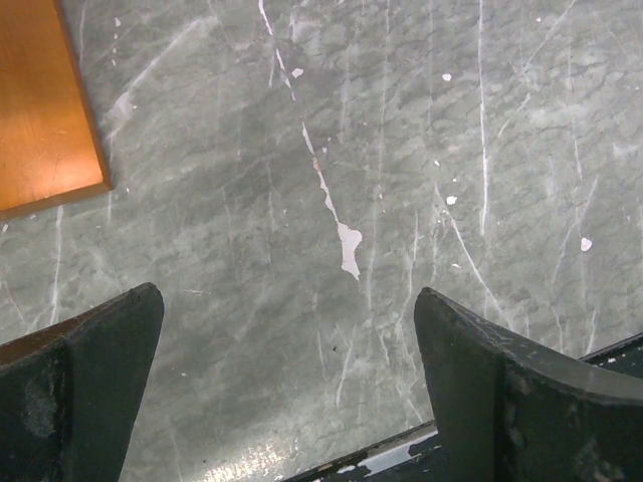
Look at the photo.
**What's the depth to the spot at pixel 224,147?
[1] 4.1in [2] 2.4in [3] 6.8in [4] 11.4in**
[4]

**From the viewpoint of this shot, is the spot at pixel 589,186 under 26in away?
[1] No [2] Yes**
[2]

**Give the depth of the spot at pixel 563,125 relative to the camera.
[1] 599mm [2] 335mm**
[2]

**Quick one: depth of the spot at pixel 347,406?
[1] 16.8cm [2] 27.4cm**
[2]

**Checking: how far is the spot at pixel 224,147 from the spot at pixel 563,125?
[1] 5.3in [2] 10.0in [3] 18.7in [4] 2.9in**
[2]

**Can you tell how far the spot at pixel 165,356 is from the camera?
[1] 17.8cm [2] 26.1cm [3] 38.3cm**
[2]

